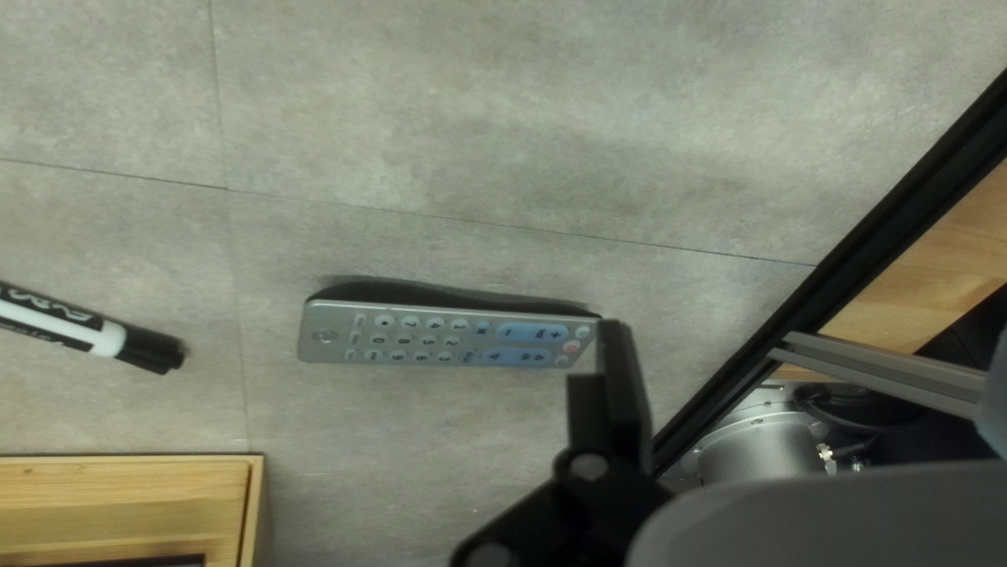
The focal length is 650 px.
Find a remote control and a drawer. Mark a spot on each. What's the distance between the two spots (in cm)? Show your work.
Remote control: at (375, 322), depth ≈ 30.3 cm
Drawer: at (94, 509), depth ≈ 38.9 cm
Gap across the image ≈ 22.4 cm
Depth gap = 38.9 − 30.3 = 8.6 cm
Distance = √(gap across the image² + depth gap²) = √(22.4² + 8.6²) = 24.0 cm
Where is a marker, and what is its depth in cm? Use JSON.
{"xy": [38, 317], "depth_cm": 28.3}
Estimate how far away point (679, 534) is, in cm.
8.0
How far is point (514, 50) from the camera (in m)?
0.231
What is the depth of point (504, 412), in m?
0.454
